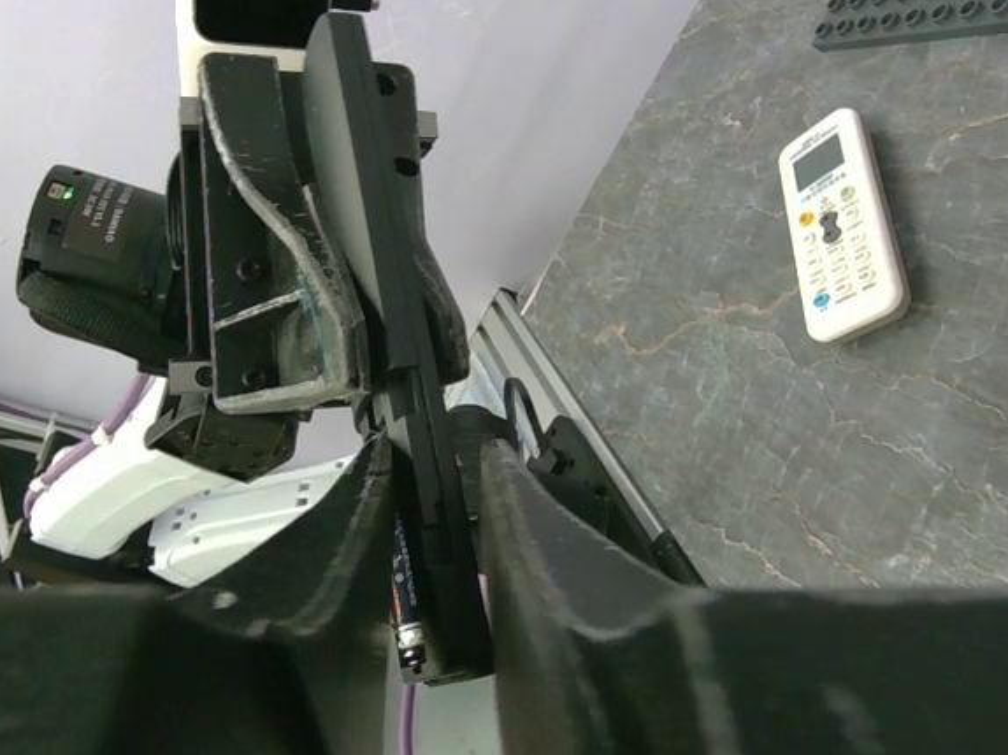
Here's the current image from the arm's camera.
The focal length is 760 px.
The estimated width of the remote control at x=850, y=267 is 49 mm.
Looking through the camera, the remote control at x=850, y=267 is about 374 mm away.
